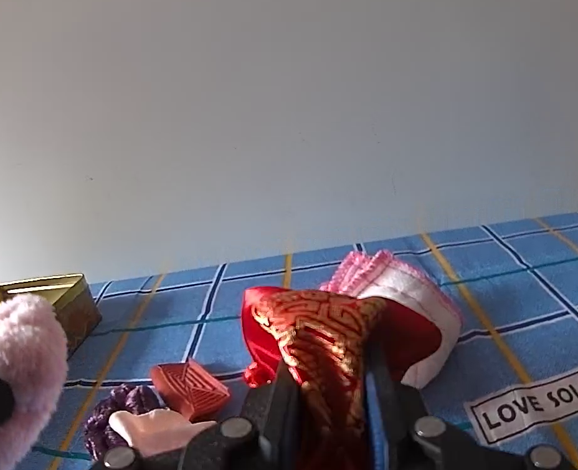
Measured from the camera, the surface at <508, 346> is two hundred twenty-five millimetres away.
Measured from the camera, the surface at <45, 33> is three hundred fifty-seven millimetres away.
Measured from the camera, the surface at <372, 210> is four hundred twenty-six millimetres away.
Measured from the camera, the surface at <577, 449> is one hundred thirty-one millimetres away.
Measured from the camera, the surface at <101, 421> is one hundred ninety-one millimetres away.
